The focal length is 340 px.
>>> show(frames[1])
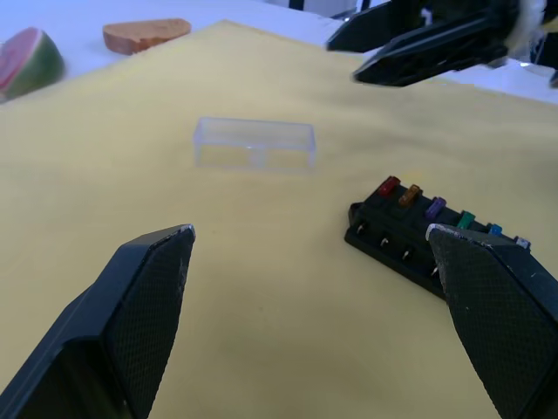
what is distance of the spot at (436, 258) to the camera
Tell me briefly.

Close to 4.0 inches.

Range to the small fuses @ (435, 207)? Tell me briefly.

8.0 inches.

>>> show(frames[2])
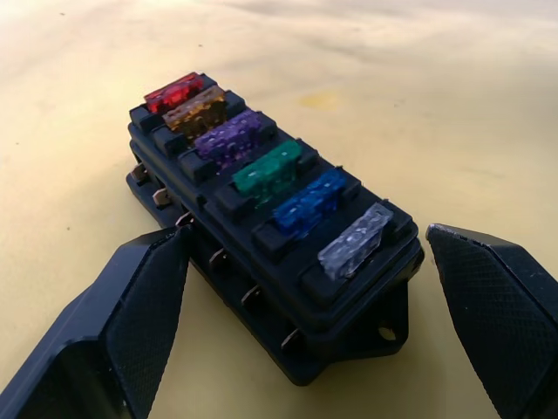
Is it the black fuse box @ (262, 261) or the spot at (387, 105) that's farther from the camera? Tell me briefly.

Probably the spot at (387, 105).

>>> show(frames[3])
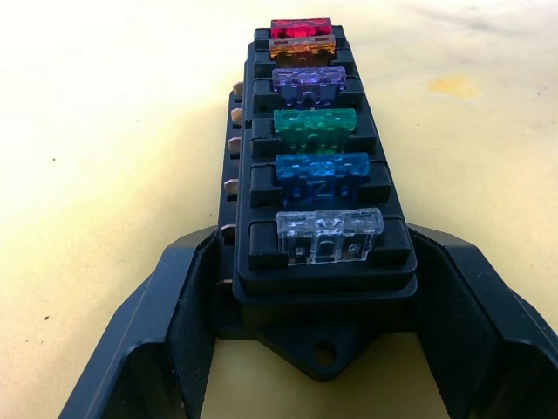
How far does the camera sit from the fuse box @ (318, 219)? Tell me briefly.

About 2.8 inches.

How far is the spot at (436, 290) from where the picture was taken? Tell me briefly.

The camera is 2.9 inches from the spot at (436, 290).

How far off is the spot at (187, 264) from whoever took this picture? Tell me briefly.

It's 2.8 inches away.

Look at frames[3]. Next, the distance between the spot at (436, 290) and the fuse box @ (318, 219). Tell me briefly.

Best guess: 1.2 inches.

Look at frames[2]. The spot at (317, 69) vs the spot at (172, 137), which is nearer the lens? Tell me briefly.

The spot at (172, 137) is closer.

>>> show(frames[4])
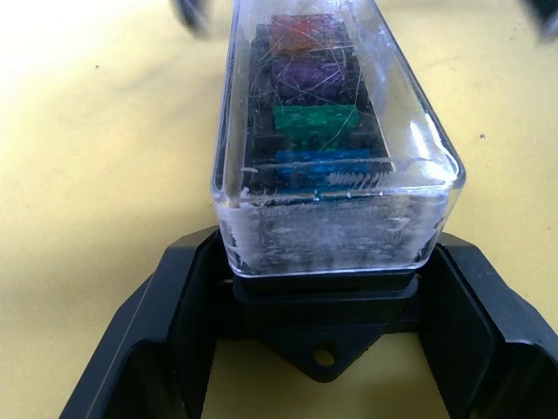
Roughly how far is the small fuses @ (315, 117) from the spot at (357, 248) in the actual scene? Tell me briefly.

Looks like 1.2 inches.

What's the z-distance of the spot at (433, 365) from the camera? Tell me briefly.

Estimated at 3.0 inches.

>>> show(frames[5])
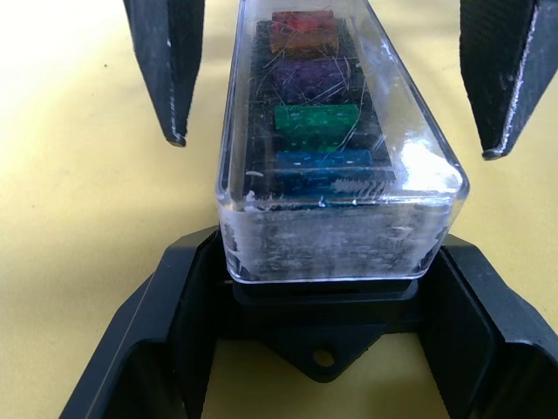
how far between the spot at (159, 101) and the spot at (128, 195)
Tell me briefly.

roughly 2.1 inches

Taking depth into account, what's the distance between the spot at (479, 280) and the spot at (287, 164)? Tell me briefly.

About 1.7 inches.

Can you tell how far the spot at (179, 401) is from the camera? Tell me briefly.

That's 2.5 inches.

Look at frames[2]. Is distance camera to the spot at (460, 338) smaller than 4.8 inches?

Yes

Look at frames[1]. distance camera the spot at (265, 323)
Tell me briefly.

About 6.1 inches.

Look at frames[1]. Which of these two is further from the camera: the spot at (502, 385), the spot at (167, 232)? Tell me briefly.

The spot at (167, 232) is the more distant one.

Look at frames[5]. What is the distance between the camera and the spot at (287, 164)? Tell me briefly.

It's roughly 2.4 inches from the lens.

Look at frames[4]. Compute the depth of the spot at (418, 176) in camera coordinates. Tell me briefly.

Approximately 2.3 inches.

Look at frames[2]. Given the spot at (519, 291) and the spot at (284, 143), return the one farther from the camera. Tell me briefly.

That's the spot at (284, 143).

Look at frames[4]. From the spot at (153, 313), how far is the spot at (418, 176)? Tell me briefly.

They're about 2.1 inches apart.

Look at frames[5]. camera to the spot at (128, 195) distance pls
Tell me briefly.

The depth is 4.6 inches.

